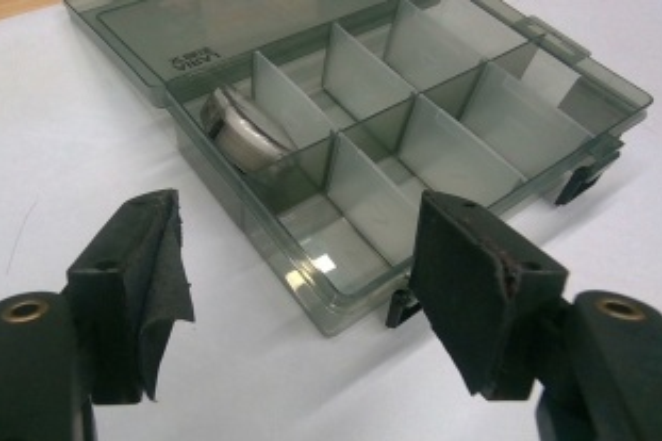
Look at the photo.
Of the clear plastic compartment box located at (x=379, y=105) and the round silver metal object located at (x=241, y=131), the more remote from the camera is the clear plastic compartment box.
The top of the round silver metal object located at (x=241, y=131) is 4.6cm above the work surface.
